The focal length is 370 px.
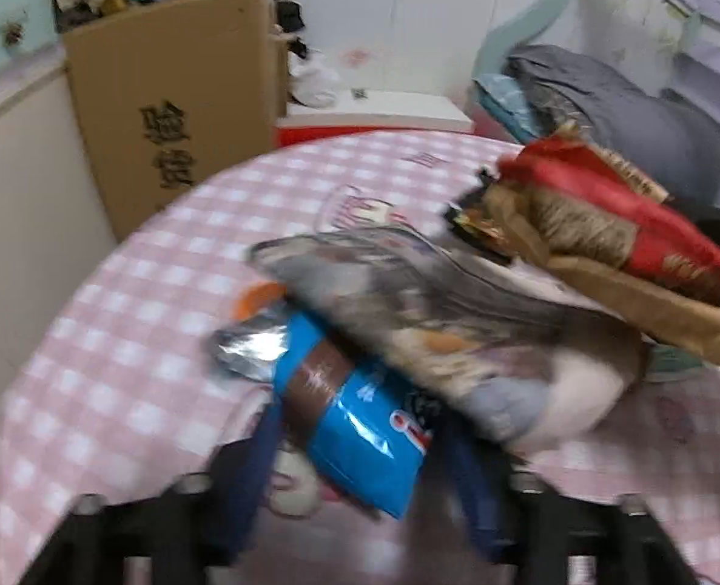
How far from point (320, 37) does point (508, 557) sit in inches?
59.64

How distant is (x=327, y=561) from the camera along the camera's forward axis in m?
0.096

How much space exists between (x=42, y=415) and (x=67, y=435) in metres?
0.021

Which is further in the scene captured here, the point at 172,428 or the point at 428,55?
the point at 428,55

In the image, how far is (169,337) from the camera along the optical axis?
0.149 metres

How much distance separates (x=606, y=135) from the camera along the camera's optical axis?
86.5cm

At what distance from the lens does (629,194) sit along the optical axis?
0.079 m

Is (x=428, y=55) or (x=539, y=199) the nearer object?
(x=539, y=199)

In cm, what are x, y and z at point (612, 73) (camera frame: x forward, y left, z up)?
(110.3, -105.5, 94.4)

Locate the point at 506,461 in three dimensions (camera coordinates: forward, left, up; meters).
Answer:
(0.085, -0.038, -0.043)

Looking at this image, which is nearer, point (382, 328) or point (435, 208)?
point (382, 328)

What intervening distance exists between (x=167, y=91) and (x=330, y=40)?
2.699ft

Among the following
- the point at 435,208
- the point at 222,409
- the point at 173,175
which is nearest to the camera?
the point at 222,409

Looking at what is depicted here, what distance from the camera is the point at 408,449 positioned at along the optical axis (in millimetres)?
104

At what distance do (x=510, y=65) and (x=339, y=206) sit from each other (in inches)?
57.45

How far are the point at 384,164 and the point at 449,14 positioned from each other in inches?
53.51

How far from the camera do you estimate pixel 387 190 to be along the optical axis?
0.236 metres

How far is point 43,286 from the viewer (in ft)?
1.825

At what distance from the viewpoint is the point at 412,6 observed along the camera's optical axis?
1.101 metres

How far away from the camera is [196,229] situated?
199 millimetres

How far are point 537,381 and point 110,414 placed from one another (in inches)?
6.13

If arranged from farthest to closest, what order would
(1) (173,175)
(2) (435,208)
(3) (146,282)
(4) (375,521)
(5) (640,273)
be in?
1. (1) (173,175)
2. (2) (435,208)
3. (3) (146,282)
4. (4) (375,521)
5. (5) (640,273)

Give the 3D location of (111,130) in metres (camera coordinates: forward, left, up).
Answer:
(0.652, 0.559, 0.378)
